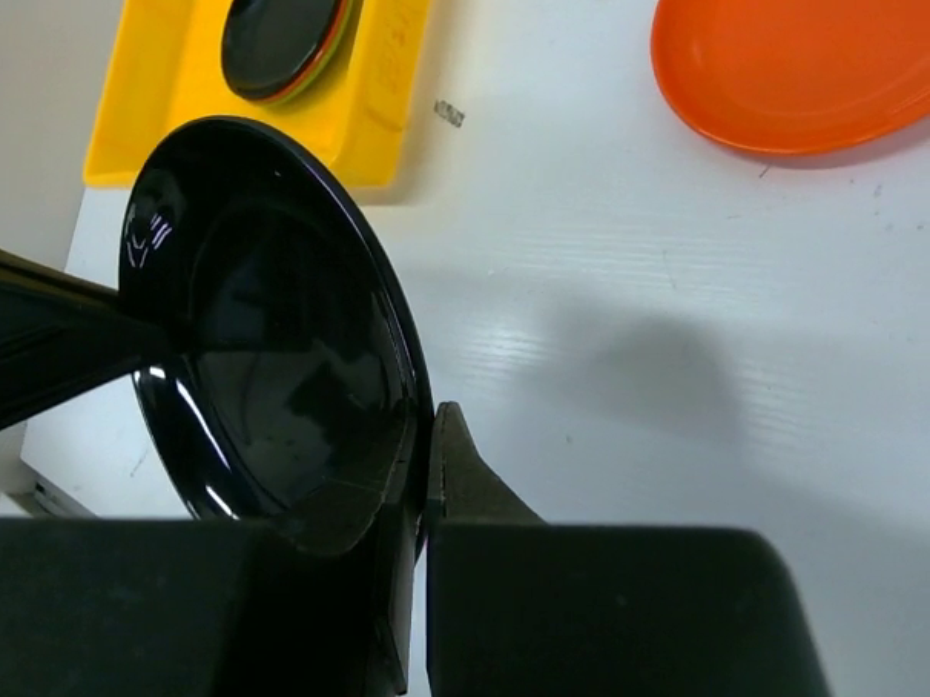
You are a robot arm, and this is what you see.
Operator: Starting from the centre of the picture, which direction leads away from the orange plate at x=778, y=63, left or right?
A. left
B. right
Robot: A
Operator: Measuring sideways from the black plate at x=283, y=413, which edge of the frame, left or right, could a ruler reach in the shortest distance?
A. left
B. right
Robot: A
